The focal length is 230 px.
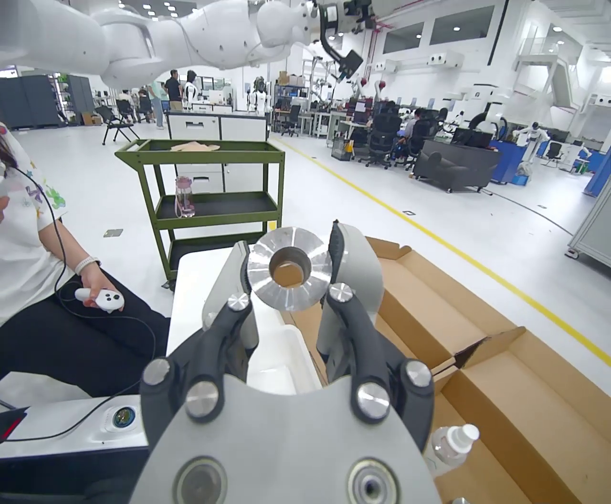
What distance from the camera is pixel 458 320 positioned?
1.584ft

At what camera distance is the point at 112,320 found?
630 millimetres

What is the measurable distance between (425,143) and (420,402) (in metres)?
4.23

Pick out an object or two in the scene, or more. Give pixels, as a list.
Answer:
- metal sleeve (289, 273)

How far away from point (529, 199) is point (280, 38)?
442.0cm

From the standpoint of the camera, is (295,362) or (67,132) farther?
(67,132)

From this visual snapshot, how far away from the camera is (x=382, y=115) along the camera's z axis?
402.6 centimetres

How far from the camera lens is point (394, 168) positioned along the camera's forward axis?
14.248 feet

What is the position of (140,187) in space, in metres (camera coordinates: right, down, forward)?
(-2.006, -0.702, 2.889)

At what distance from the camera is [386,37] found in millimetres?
5499

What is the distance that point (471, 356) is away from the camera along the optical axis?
0.33 m

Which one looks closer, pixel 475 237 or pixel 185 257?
pixel 185 257

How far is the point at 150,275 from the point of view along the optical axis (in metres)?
1.53

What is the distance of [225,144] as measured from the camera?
1.32 m

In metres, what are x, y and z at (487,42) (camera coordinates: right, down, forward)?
(3.753, -3.918, 3.986)

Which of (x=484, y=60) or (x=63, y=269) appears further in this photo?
(x=484, y=60)

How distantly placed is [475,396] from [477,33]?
6.74 m

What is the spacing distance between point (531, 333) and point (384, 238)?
1.61 metres
